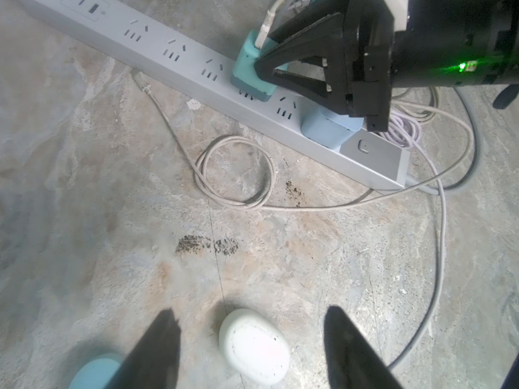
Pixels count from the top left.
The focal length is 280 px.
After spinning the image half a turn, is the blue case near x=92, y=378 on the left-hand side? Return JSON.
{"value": "no"}
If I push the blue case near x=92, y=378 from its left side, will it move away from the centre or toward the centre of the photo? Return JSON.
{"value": "toward the centre"}
